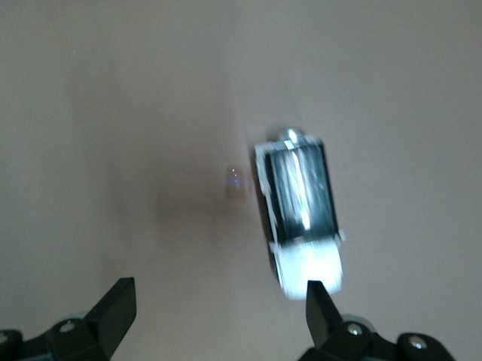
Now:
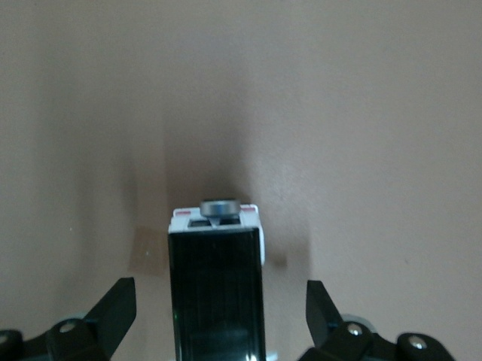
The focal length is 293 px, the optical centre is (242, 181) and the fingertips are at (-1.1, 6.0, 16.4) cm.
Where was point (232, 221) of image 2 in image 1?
[300, 140]
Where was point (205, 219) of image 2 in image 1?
[281, 142]
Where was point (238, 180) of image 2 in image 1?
[294, 121]
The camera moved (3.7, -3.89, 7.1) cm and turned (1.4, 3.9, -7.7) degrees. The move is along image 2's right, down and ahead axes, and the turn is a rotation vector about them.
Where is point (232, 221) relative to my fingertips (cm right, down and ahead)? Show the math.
Match in image 1: (300, 140)
Lens distortion: small
Without the rotation = (300, 140) rotated by (-1.4, -3.9, 7.7) degrees = (284, 154)
Parallax in y = 154 - 221 = -67 px
Pixels from centre = 154 - 181 = -27 px
Depth = (focal length × move down - pixels from centre × move ahead) / parallax = (293 × (-3.89) - (-27) × 7.1) / (-67) = (-1139.77 - (-191.7)) / (-67) = -948.07 / (-67) = 14.2 cm
Right of the camera = (x - centre x) × depth / focal length = (232 - 242) × 14.2 / 293 = -0.5 cm
Down from the camera = (y - centre y) × depth / focal length = (221 - 181) × 14.2 / 293 = 1.9 cm
From the fingertips = (right, down, depth) - fingertips = (-0.5, 1.9, 14.2) - (-1.1, 6.0, 16.4) = (0.6, -4.1, -2.2) cm
Is that point where the fingertips would close? no
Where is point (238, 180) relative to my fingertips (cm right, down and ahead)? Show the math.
Match in image 1: (294, 121)
Lens distortion: small
Without the rotation = (294, 121) rotated by (-1.4, -3.9, 7.7) degrees = (280, 135)
Parallax in y = 135 - 180 = -45 px
Pixels from centre = 135 - 181 = -46 px
Depth = (focal length × move down - pixels from centre × move ahead) / parallax = (293 × (-3.89) - (-46) × 7.1) / (-45) = (-1139.77 - (-326.6)) / (-45) = -813.17 / (-45) = 18.1 cm
Right of the camera = (x - centre x) × depth / focal length = (238 - 242) × 18.1 / 293 = -0.2 cm
Down from the camera = (y - centre y) × depth / focal length = (180 - 181) × 18.1 / 293 = -0.1 cm
From the fingertips = (right, down, depth) - fingertips = (-0.2, -0.1, 18.1) - (-1.1, 6.0, 16.4) = (0.9, -6.1, 1.7) cm
Is that point where the fingertips would close? no
